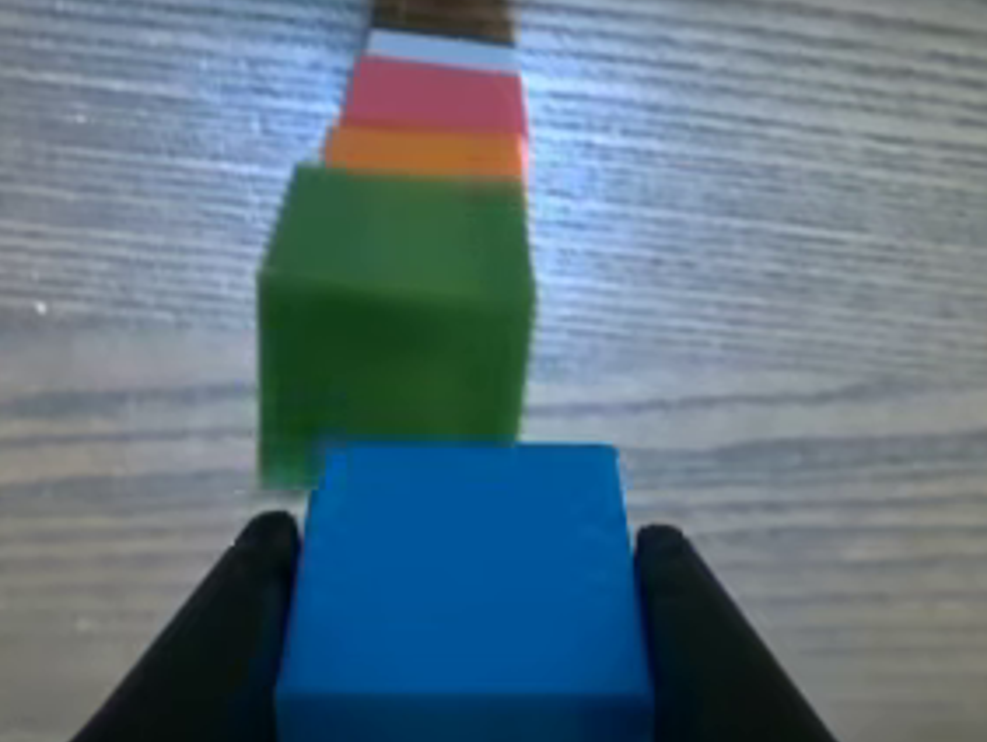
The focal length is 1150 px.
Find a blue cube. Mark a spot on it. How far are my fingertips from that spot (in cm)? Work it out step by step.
Where the fingertips would meet: pixel (456, 588), depth ~ 9.9 cm
Blue cube: pixel (463, 708), depth ~ 7.3 cm
Ahead = object depth - fingertip depth = 7.3 - 9.9 = -2.6 cm
Right of the fingertips ~ 0.0 cm
Down from the fingertips ~ 0.0 cm
Distance = sqrt(ahead**2 + right**2 + down**2) = sqrt((-2.6)**2 + 0.0**2 + 0.0**2) = 2.6 cm
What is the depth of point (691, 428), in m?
0.238
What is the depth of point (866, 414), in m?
0.237
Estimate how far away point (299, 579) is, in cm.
8.3
